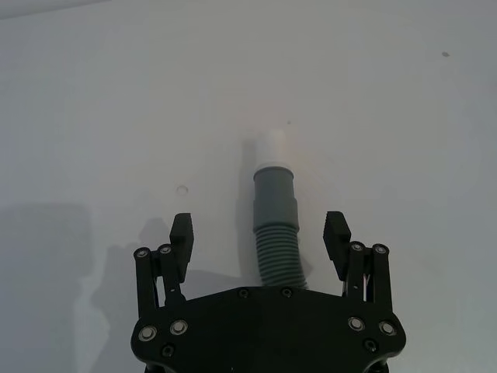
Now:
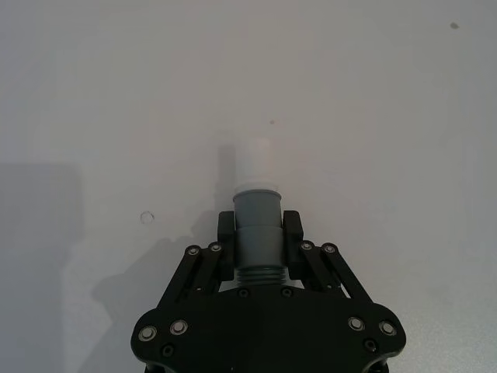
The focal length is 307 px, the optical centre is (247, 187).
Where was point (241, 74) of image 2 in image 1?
[264, 87]
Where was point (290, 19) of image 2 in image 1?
[305, 48]
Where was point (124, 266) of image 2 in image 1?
[162, 227]
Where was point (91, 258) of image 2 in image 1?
[136, 219]
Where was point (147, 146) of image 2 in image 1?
[185, 138]
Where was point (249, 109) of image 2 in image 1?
[269, 113]
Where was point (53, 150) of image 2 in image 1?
[112, 137]
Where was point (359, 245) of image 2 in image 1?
[358, 222]
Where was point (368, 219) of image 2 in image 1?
[366, 201]
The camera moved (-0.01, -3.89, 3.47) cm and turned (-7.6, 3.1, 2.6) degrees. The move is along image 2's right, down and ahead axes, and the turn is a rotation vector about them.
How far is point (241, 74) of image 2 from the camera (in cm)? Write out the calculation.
In image 1: (264, 87)
Lens distortion: small
Without the rotation = (264, 87) rotated by (7.6, -3.1, -2.6) degrees = (242, 39)
Parallax in y = 39 − 74 = -35 px
Pixels from centre = 39 − 187 = -148 px
Depth = (focal length × move down − pixels from centre × move ahead) / parallax = (307 × (-3.89) − (-148) × 3.47) / (-35) = (-1194.23 − (-513.56)) / (-35) = -680.67 / (-35) = 19.4 cm
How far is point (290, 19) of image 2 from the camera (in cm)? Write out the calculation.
In image 1: (305, 48)
Lens distortion: small
Without the rotation = (305, 48) rotated by (7.6, -3.1, -2.6) degrees = (284, -5)
Parallax in y = -5 − 19 = -24 px
Pixels from centre = -5 − 187 = -192 px
Depth = (focal length × move down − pixels from centre × move ahead) / parallax = (307 × (-3.89) − (-192) × 3.47) / (-24) = (-1194.23 − (-666.24)) / (-24) = -527.99 / (-24) = 22.0 cm
